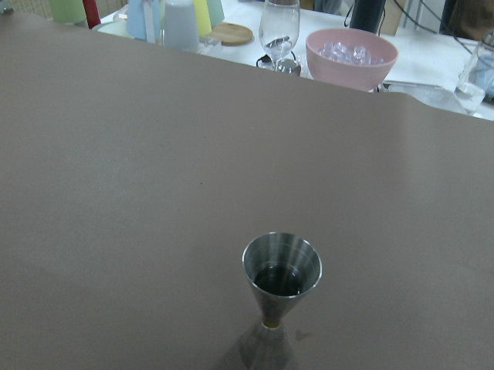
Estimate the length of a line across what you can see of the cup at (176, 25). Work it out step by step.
True span ≈ 6.5 cm
Edges: (164, 25), (197, 25)
Span in the image = 197 - 164 = 33 px
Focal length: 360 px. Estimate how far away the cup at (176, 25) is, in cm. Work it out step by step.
Depth = focal length * true span / span in the image = 360 * 6.5 / 33 = 70.9 cm
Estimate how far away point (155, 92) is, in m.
0.572
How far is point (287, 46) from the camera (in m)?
0.688
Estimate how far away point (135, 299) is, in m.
0.314
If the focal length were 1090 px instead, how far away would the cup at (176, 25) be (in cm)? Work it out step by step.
Depth = focal length * true span / span in the image = 1090 * 6.5 / 33 = 214.7 cm
